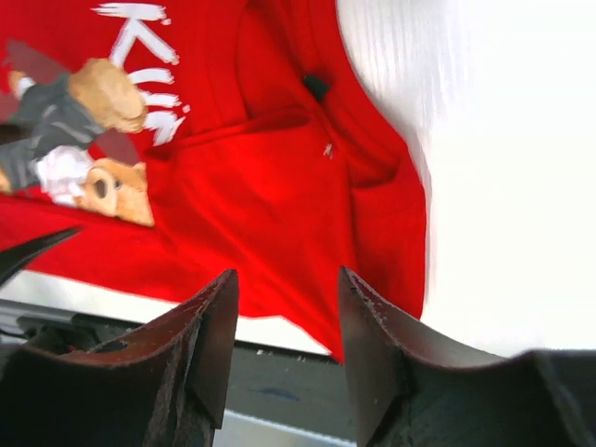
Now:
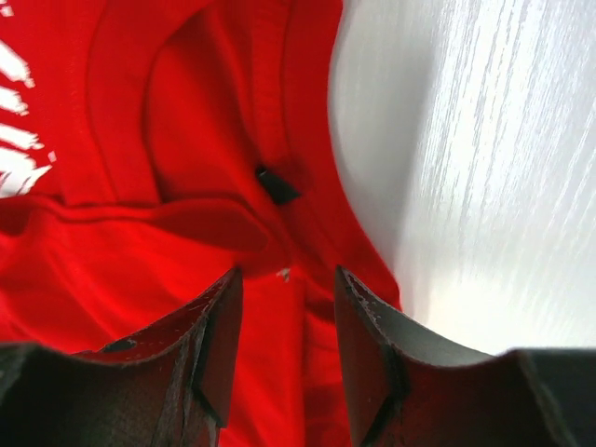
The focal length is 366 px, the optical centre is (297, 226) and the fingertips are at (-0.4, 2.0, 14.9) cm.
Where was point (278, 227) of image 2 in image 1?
[318, 117]
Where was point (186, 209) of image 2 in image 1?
[263, 120]
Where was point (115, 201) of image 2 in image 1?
[221, 124]
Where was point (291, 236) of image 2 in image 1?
[327, 123]
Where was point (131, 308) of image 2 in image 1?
[236, 210]
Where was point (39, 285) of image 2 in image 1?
[178, 202]
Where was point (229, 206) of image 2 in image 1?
[291, 112]
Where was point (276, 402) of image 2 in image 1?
[334, 268]
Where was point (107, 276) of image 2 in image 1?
[218, 183]
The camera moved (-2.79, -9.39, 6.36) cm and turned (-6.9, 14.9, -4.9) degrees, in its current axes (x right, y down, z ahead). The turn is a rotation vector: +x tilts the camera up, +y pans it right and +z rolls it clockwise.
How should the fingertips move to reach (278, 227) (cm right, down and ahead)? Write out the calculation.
Same point in image 1: (318, 117)
Lens distortion: small
Corrected for the turn = (318, 117) rotated by (6.9, -14.9, 4.9) degrees = (232, 63)
Shift in y = 63 - 227 = -164 px
Pixels from centre = 63 - 226 = -163 px
Depth = (focal length × move down - pixels from centre × move ahead) / shift = (366 × (-9.39) - (-163) × 6.36) / (-164) = (-3436.74 - (-1036.68)) / (-164) = -2400.06 / (-164) = 14.6 cm
Right of the camera = (x - centre x) × depth / focal length = (278 - 297) × 14.6 / 366 = -0.8 cm
Down from the camera = (y - centre y) × depth / focal length = (227 - 226) × 14.6 / 366 = 0.0 cm
Offset = (right, down, depth) - fingertips = (-0.8, 0.0, 14.6) - (-0.4, 2.0, 14.9) = (-0.4, -2.0, -0.3) cm
Between the fingers? maybe
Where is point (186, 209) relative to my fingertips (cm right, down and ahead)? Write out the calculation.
Same point in image 1: (263, 120)
Lens distortion: small
Corrected for the turn = (263, 120) rotated by (6.9, -14.9, 4.9) degrees = (171, 55)
Shift in y = 55 - 209 = -154 px
Pixels from centre = 55 - 226 = -171 px
Depth = (focal length × move down - pixels from centre × move ahead) / shift = (366 × (-9.39) - (-171) × 6.36) / (-154) = (-3436.74 - (-1087.56)) / (-154) = -2349.18 / (-154) = 15.3 cm
Right of the camera = (x - centre x) × depth / focal length = (186 - 297) × 15.3 / 366 = -4.6 cm
Down from the camera = (y - centre y) × depth / focal length = (209 - 226) × 15.3 / 366 = -0.7 cm
Offset = (right, down, depth) - fingertips = (-4.6, -0.7, 15.3) - (-0.4, 2.0, 14.9) = (-4.2, -2.7, 0.4) cm
Between the fingers? no
